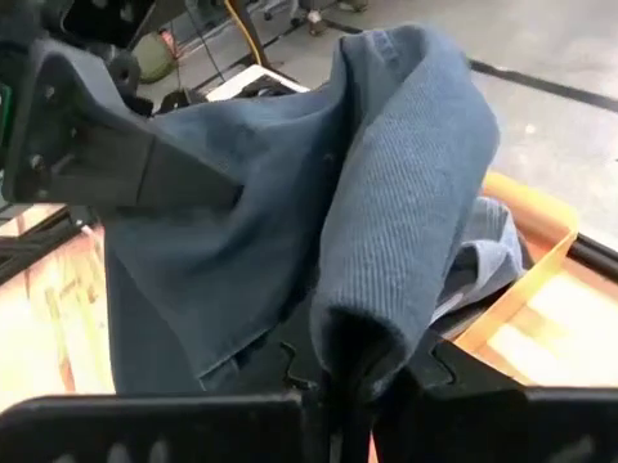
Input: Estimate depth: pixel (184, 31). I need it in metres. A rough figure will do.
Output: The camera is separated from pixel (184, 31) by 3.47 metres.
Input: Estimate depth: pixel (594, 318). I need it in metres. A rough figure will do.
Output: The camera is separated from pixel (594, 318) by 0.36 metres.
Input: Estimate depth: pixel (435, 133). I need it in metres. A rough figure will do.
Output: The camera is separated from pixel (435, 133) by 0.09 metres.
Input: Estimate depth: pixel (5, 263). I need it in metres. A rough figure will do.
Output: The camera is separated from pixel (5, 263) by 0.69 metres.
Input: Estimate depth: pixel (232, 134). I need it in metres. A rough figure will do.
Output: The camera is separated from pixel (232, 134) by 0.16 metres.
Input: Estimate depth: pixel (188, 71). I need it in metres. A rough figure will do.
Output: The camera is separated from pixel (188, 71) by 3.30 metres.
